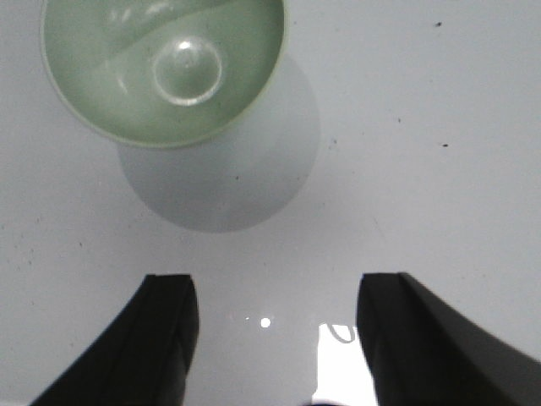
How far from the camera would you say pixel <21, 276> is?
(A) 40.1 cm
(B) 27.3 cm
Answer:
B
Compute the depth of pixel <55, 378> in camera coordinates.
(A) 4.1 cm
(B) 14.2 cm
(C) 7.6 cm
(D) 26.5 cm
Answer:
D
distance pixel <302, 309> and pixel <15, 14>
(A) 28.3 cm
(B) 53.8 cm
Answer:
A
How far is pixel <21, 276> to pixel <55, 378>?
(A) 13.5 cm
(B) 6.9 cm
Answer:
B
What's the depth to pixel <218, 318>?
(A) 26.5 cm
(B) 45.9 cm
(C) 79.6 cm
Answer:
A
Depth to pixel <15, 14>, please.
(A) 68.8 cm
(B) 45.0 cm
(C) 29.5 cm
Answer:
C
